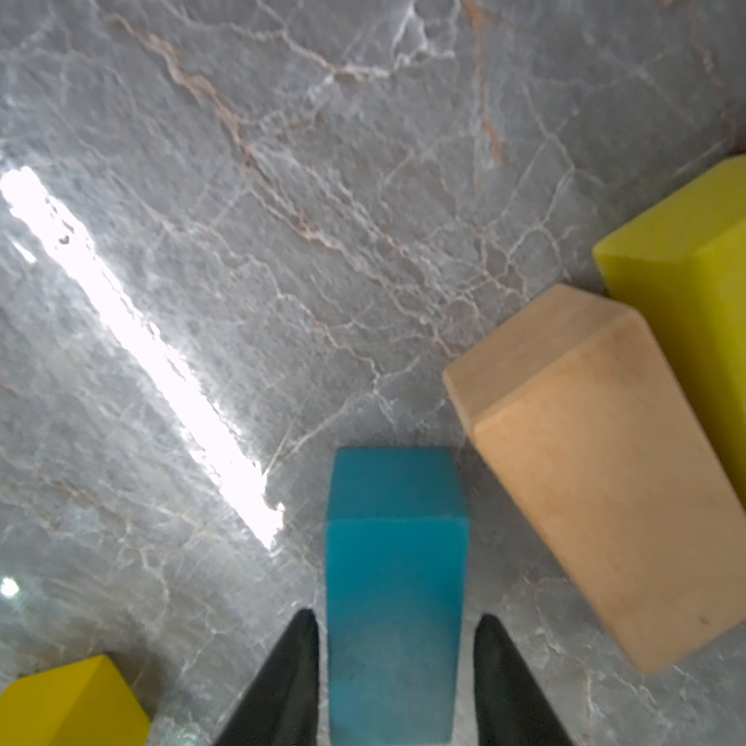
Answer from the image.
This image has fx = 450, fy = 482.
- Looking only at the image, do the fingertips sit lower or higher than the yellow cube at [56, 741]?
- Higher.
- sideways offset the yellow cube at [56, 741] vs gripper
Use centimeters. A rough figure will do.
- Left 7 centimeters.
